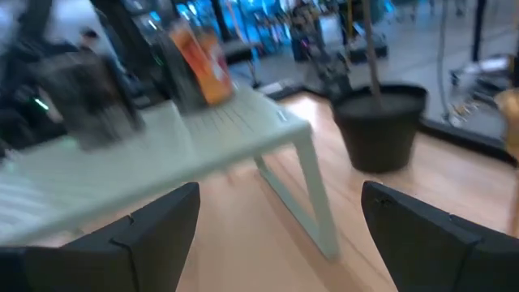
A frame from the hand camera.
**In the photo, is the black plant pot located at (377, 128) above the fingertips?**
Yes.

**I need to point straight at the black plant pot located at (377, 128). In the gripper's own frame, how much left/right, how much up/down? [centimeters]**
Right by 13.2 cm, down by 3.2 cm.

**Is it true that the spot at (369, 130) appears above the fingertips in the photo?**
Yes.

